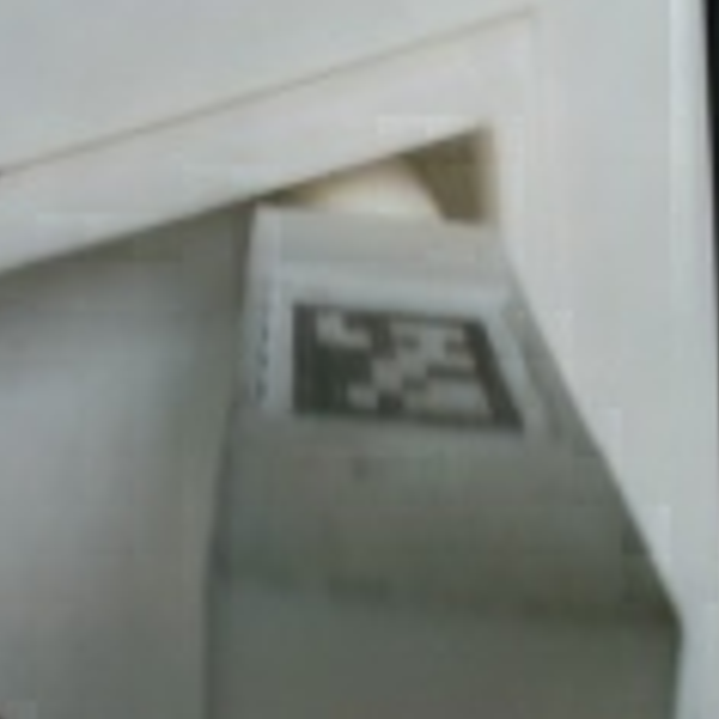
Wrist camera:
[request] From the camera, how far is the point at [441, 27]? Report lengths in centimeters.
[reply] It's roughly 11.5 cm from the lens.
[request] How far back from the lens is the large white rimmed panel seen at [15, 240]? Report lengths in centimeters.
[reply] Roughly 11.7 cm from the viewpoint.
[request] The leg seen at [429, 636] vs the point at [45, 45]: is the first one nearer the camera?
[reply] Yep.
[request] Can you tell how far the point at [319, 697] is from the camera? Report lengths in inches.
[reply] Roughly 2.4 in.
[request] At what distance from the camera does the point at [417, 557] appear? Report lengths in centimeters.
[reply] Its depth is about 6.5 cm.
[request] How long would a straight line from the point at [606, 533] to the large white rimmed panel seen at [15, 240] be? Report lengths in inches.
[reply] About 3.0 in, straight-line.
